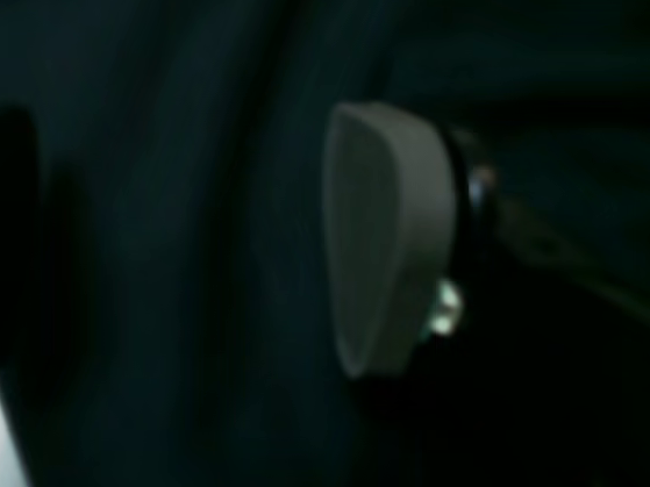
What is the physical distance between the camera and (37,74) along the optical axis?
0.112 m

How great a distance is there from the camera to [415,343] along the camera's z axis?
9.2 centimetres

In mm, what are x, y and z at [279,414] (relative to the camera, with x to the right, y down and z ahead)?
(-9, 31, 120)

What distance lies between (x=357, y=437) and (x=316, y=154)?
5.3cm

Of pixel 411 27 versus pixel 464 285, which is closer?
pixel 464 285

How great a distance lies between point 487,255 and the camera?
0.281 ft

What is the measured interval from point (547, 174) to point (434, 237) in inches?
2.55

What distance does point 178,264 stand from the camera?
11.6 centimetres

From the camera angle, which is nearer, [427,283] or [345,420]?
[427,283]

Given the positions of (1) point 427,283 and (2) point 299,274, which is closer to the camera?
(1) point 427,283

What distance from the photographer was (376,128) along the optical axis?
0.298 feet

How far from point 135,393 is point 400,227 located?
61 millimetres

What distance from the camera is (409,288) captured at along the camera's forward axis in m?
0.086

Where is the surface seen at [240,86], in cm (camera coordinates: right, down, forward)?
(-1.6, -3.0, 12.0)

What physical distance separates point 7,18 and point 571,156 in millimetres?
116

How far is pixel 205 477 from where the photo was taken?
11.6cm

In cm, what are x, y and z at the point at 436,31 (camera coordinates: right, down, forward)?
(2.2, -4.3, 13.4)

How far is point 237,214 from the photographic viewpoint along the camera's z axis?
0.394 feet

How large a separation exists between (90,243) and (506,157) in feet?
0.279

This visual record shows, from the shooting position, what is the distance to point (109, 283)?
11.4cm
